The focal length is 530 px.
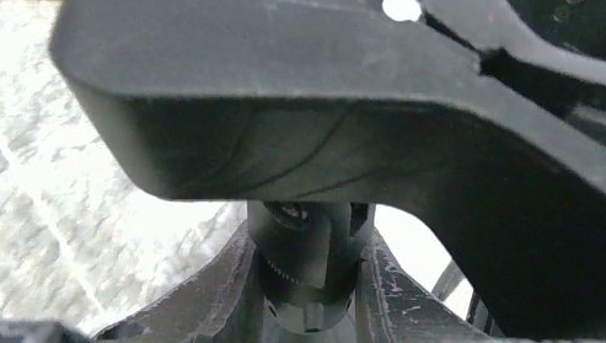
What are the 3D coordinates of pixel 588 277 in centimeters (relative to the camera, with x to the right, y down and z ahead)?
(3.9, 1.5, 7.0)

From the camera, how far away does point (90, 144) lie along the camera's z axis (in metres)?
0.352

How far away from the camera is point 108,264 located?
319mm

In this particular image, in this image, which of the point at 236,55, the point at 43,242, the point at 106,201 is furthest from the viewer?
the point at 106,201

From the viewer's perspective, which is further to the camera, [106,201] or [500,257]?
[106,201]

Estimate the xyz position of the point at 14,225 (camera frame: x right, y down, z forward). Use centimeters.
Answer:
(-16.2, 3.0, 30.8)

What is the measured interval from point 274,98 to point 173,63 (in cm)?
1.2

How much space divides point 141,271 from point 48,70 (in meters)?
0.153

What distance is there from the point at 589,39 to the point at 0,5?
1.226 ft

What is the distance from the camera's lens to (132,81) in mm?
58

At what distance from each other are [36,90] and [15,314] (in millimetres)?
147

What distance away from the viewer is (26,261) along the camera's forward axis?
11.86 inches

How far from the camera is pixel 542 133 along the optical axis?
6.5 cm

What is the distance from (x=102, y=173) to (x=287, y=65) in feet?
1.013

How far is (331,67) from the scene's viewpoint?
64 mm

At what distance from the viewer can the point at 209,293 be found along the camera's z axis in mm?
93

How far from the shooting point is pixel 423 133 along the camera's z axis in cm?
6.9

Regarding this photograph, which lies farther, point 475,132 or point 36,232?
point 36,232

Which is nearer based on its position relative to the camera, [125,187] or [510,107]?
[510,107]

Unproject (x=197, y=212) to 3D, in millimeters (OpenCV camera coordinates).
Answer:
(-70, 27, 358)

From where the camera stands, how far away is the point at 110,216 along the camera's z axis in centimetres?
33.3

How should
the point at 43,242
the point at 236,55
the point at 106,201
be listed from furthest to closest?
the point at 106,201, the point at 43,242, the point at 236,55

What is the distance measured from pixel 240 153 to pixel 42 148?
0.308 m
